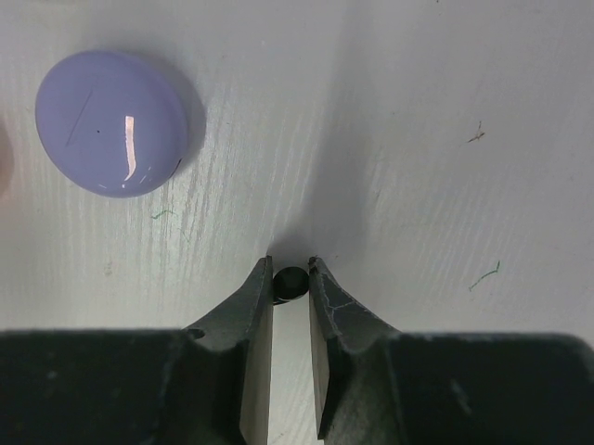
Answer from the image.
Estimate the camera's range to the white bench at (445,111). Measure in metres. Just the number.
0.130

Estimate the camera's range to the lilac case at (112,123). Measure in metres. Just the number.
0.117

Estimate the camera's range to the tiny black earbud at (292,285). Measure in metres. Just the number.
0.149

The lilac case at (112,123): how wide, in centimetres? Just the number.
4.9

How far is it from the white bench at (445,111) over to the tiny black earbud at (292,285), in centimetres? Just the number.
8.8

